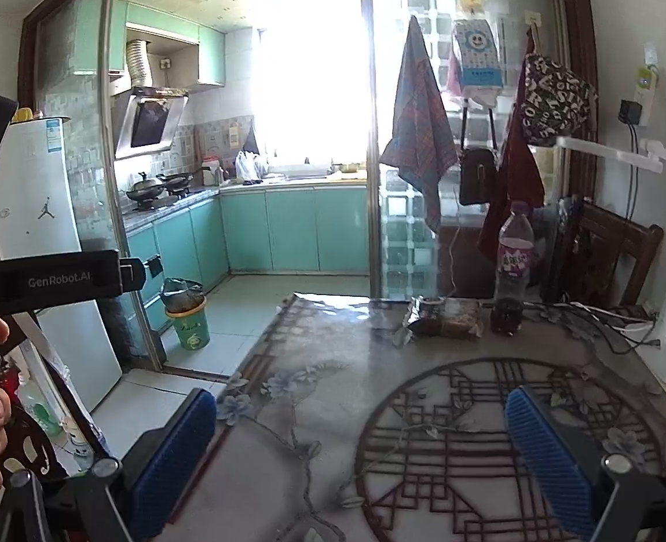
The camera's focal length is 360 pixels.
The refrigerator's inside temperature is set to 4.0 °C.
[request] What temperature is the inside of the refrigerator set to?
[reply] 4.0 °C
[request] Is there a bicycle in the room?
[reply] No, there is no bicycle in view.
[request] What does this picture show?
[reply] A table with a floral and lattice design stands in front of a kitchen with teal cabinets, with gripper jaws visible at the edges of the view.
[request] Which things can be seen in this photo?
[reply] Table, plastic bottle, packet, chair, hanging cloths, bags, fridge, bin, range hood, pans, cabinets, gripper jaws
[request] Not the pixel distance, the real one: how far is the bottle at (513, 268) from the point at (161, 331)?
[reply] About 2.16m.
